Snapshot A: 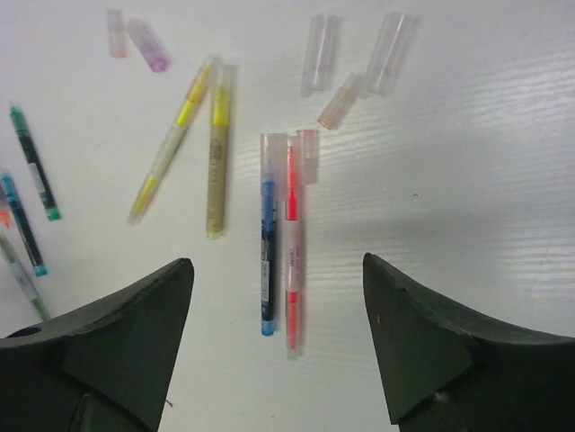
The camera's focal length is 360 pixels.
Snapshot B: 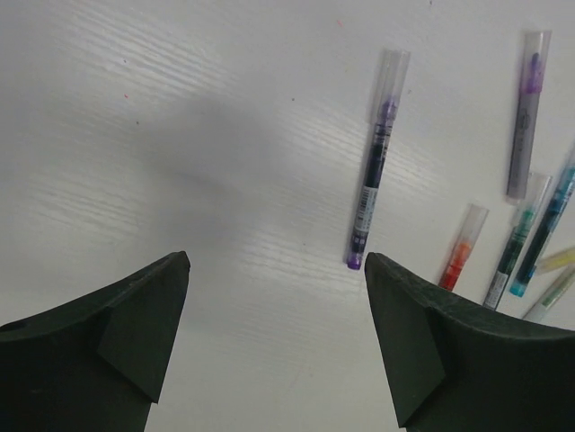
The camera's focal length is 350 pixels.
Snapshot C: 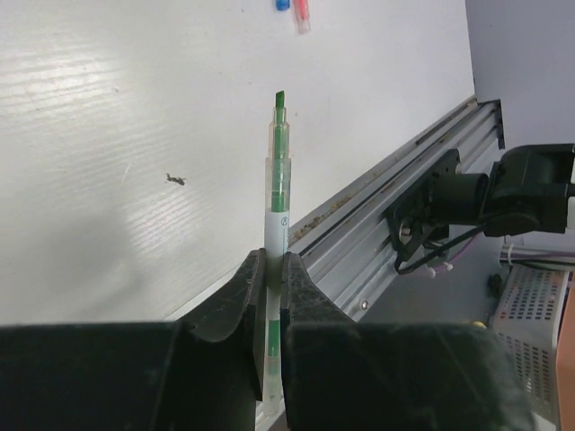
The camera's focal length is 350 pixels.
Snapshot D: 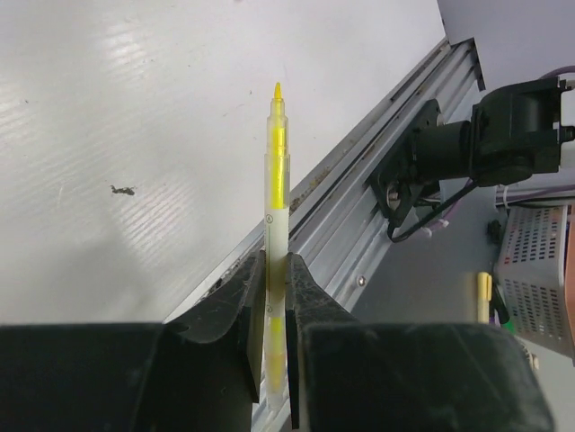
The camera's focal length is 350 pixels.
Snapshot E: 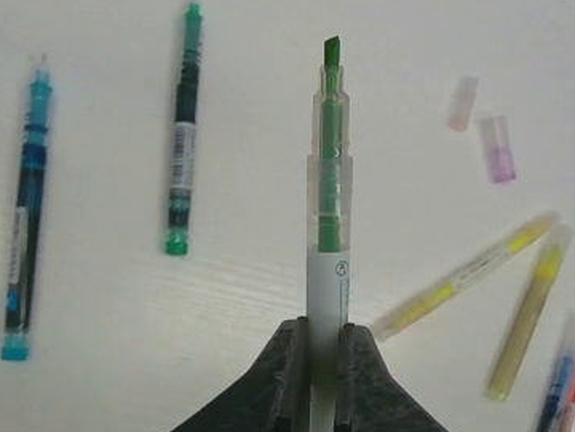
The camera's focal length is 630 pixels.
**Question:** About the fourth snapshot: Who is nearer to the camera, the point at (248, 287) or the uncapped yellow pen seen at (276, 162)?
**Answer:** the point at (248, 287)

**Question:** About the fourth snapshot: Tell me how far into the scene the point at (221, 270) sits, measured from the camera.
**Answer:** 22.6 cm

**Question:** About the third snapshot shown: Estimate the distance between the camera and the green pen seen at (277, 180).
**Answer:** 13.4 cm

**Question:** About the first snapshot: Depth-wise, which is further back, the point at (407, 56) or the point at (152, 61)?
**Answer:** the point at (152, 61)

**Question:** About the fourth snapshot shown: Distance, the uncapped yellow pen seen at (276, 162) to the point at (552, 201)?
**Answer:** 69.0 cm

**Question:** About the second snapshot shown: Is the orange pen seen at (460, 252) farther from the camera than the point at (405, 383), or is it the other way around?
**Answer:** the orange pen seen at (460, 252)

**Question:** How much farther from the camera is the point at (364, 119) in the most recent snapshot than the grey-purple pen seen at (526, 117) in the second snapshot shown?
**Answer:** 9.0 cm

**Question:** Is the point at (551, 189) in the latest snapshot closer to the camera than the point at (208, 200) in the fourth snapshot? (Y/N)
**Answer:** N

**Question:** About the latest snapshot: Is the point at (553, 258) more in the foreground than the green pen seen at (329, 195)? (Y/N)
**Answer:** N

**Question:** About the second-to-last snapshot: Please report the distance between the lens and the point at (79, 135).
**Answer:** 16.9 cm

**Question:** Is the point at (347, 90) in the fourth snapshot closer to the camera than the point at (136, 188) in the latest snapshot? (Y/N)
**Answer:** N

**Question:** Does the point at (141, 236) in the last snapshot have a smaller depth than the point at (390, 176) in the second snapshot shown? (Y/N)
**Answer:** N

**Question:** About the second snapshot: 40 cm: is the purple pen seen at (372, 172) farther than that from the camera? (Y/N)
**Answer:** N

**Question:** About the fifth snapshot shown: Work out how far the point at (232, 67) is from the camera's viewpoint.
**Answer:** 30.8 cm

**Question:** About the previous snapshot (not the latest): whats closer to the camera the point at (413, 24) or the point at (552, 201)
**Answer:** the point at (413, 24)

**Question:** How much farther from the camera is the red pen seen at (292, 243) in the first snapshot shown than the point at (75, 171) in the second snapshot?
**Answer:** 4.4 cm

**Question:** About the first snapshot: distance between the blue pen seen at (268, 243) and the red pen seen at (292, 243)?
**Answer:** 1.7 cm

